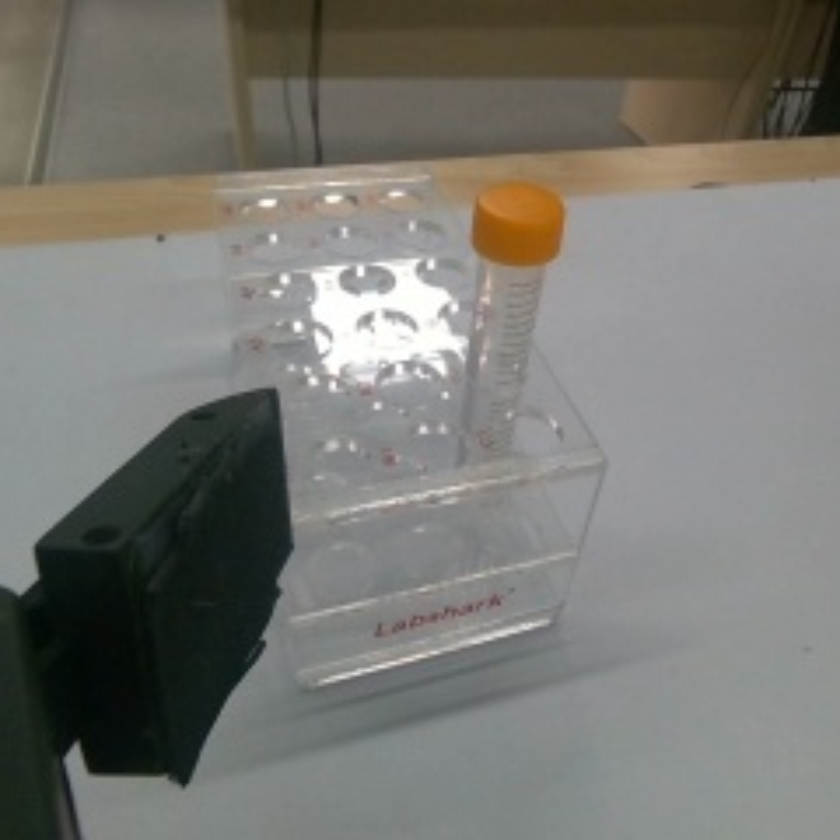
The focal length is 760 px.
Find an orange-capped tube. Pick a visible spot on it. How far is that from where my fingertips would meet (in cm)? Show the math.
Where the fingertips would meet: pixel (571, 433), depth ≈ 11.2 cm
Orange-capped tube: pixel (516, 208), depth ≈ 17.0 cm
Forward = object depth - fingertip depth = 17.0 - 11.2 = 5.8 cm
Right of the fingertips ≈ -0.7 cm
Down from the fingertips ≈ -4.9 cm
Distance = √(forward² + right² + down²) = √(5.8² + (-0.7)² + (-4.9)²) = 7.6 cm
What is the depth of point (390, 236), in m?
0.255
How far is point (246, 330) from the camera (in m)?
0.208
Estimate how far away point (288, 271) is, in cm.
23.2
